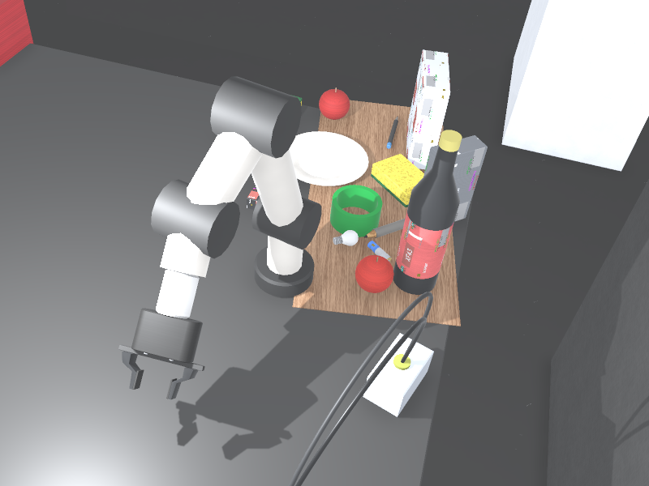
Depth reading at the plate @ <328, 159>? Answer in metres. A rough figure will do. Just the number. 1.4
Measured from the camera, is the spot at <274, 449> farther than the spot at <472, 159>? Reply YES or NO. NO.
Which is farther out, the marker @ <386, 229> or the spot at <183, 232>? marker @ <386, 229>
